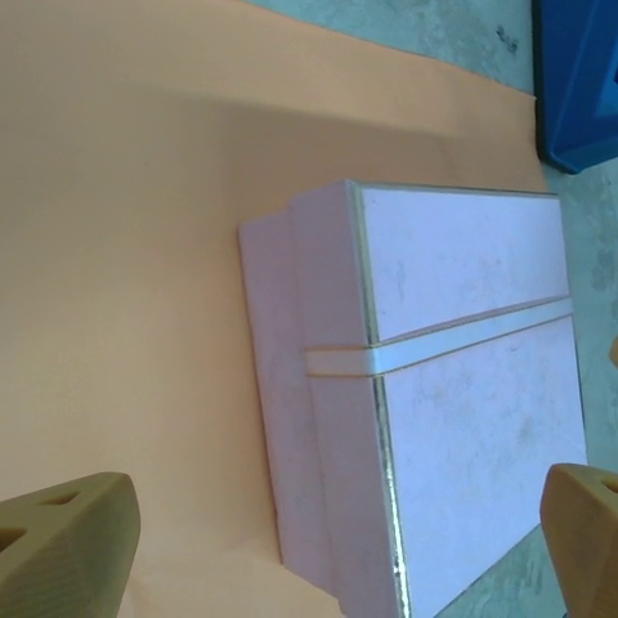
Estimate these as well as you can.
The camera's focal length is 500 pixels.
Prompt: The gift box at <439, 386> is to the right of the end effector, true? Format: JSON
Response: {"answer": true}

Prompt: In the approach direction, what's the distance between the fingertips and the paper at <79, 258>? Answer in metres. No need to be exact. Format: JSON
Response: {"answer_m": 0.08}

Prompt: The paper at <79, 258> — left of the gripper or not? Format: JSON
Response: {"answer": true}

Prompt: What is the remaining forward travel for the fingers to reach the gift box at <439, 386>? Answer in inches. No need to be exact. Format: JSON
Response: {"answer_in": 3}

